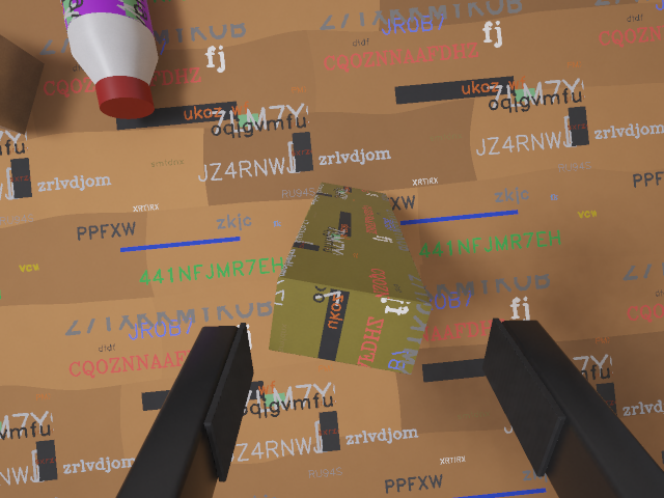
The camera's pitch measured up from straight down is 1 deg.
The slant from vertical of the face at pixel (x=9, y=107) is 0 deg.
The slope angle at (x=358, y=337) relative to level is 22 deg.
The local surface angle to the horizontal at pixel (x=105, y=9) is 22 deg.
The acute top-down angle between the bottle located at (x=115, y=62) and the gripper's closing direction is 79 deg.
